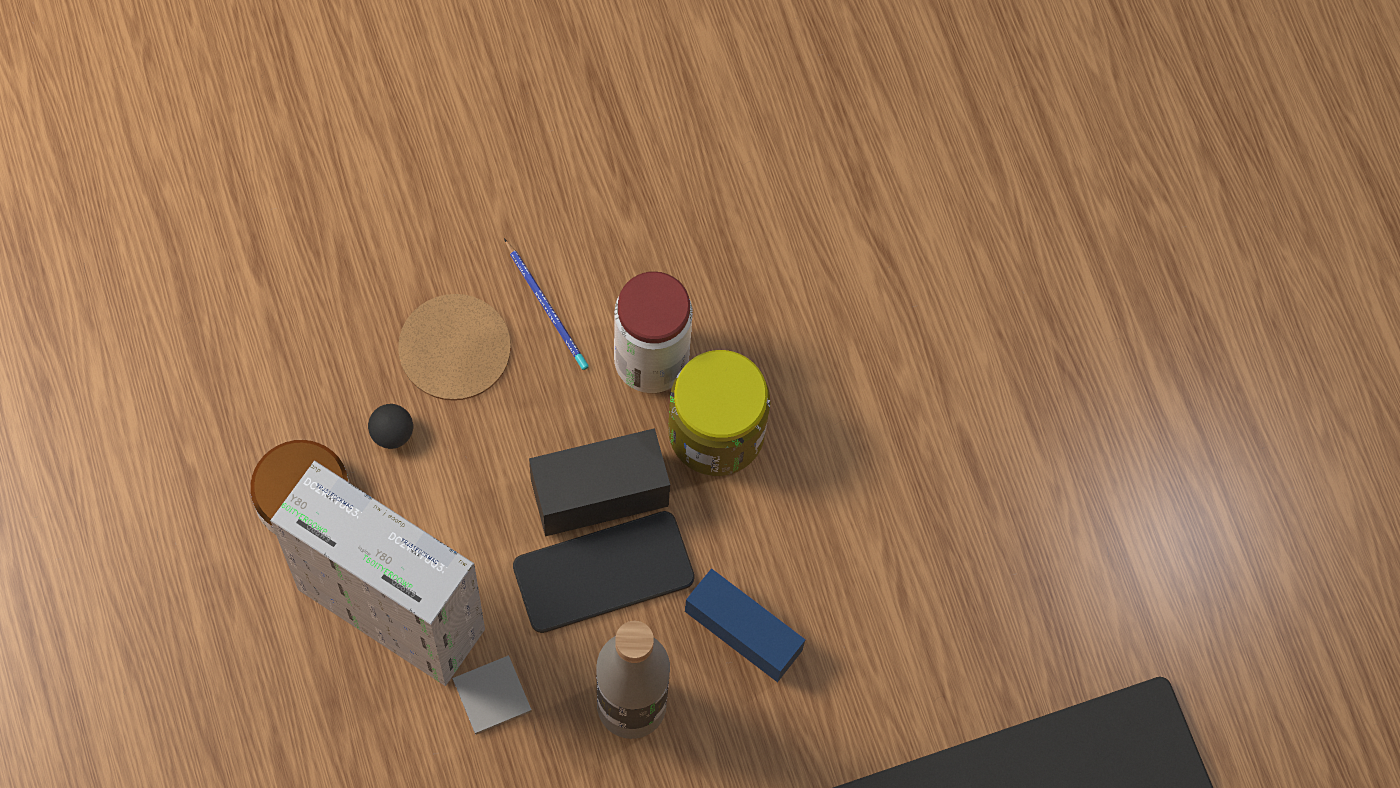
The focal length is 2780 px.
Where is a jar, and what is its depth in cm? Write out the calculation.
Position in the image: (652, 331)
Endpoints: (614, 332), (690, 332)
Apparent span = 690 - 614 = 76 px
Actual span: about 6.5 cm
Depth = focal length * actual span / apparent span = 2780 * 6.5 / 76 = 237.8 cm
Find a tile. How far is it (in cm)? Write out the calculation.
Position in the image: (492, 695)
Endpoints: (464, 706), (520, 683)
Apparent span = sqrt((520 - 464)^2 + (706 - 683)^2) = 61 px
Actual span: about 5.1 cm
Depth = focal length * actual span / apparent span = 2780 * 5.1 / 61 = 232.4 cm
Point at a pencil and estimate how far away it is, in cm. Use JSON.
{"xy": [547, 307], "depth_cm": 250.5}
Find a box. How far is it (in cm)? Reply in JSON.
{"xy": [380, 572], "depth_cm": 220.4}
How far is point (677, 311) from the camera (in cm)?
236.5
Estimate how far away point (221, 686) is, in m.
2.388
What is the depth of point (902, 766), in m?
2.373
